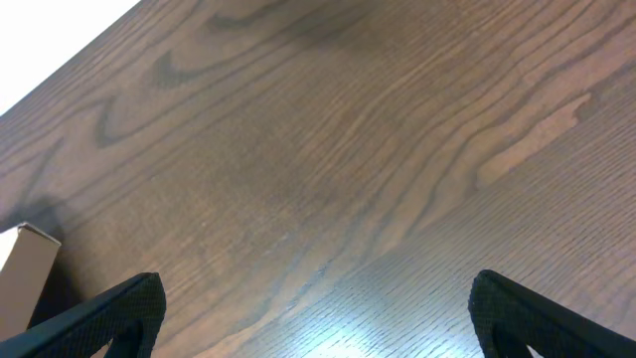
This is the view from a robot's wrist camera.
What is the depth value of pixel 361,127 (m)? It's about 0.301 meters away.
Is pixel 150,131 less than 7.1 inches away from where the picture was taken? no
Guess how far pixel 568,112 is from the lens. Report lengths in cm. 27.8 centimeters from the camera.
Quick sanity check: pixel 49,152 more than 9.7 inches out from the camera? yes
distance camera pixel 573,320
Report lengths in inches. The depth is 2.4 inches.
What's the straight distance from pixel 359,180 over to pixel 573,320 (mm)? Around 240 millimeters.
